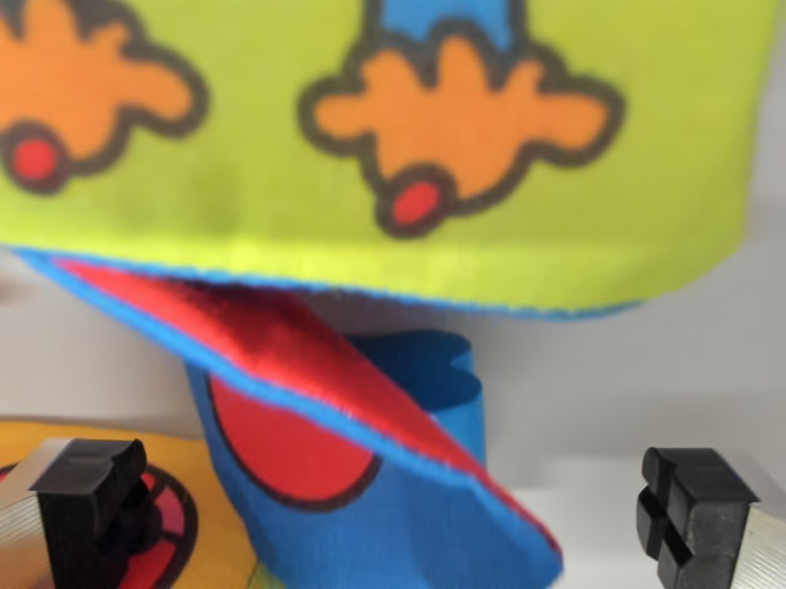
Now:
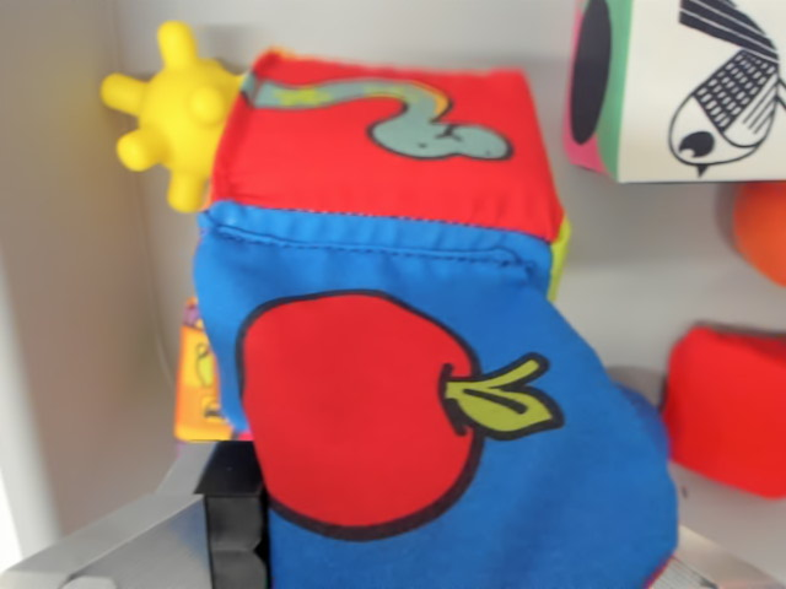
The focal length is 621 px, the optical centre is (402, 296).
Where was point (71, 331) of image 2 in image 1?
out of view
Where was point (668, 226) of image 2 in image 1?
out of view
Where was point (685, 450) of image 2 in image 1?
out of view
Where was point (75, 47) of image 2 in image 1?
out of view
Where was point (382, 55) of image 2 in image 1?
out of view
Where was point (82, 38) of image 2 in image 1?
out of view
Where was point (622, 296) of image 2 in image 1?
out of view
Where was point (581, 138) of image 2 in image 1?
out of view
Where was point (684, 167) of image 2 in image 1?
out of view
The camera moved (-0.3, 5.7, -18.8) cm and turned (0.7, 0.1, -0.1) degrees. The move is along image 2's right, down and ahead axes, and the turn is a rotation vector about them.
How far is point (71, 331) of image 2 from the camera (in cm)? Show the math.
In image 1: out of view, so can't triangulate
Estimated depth ≈ 25.7 cm
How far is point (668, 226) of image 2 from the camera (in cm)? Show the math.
In image 1: out of view, so can't triangulate
Estimated depth ≈ 32.0 cm
